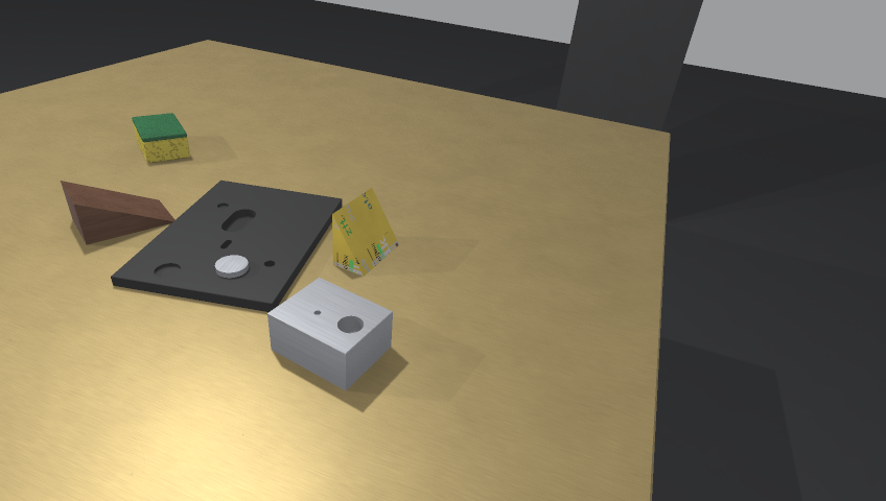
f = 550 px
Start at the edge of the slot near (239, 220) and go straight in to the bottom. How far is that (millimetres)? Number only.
9
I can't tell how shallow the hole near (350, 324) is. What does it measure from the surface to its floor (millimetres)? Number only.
12
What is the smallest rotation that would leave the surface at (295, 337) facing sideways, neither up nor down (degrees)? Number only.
0
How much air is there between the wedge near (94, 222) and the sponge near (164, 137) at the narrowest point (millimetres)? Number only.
111
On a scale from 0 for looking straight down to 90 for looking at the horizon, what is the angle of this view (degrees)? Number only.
57
